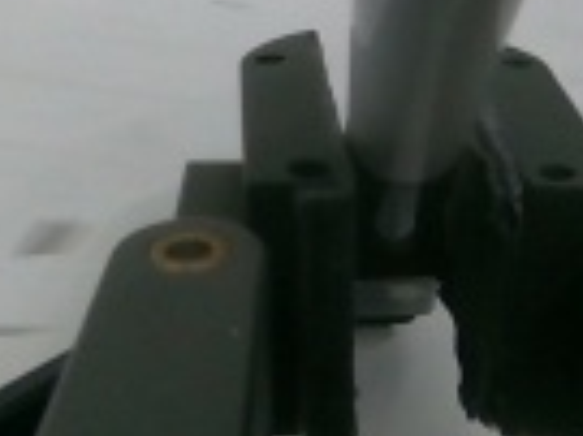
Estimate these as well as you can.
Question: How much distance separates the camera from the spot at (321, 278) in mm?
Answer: About 84 mm.

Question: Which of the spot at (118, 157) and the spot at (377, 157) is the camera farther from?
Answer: It would be the spot at (118, 157).

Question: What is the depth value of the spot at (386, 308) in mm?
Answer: Looks like 105 mm.

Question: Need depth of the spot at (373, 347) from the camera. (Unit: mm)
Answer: Roughly 109 mm.

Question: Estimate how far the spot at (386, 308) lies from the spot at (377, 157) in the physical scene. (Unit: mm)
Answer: 22 mm

